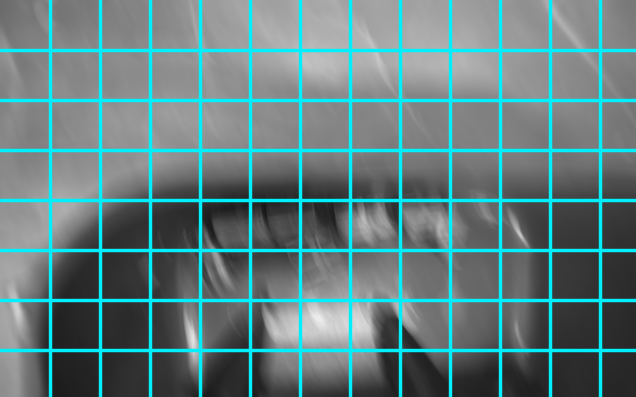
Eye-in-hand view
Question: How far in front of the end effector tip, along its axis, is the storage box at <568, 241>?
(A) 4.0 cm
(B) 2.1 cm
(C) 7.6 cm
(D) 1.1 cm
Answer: A

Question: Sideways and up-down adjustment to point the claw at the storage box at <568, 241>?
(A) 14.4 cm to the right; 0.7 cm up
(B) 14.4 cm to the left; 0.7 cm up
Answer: A

